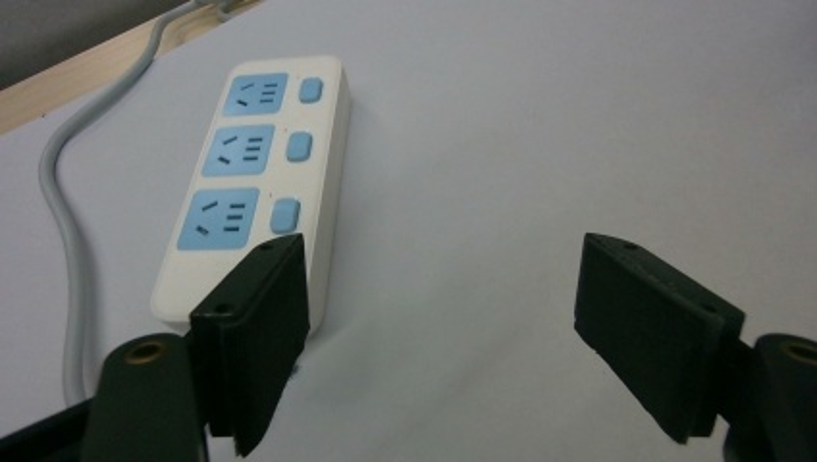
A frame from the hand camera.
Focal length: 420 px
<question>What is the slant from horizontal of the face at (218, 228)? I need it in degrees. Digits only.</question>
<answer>1</answer>
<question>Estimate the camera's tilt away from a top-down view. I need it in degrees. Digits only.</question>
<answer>31</answer>
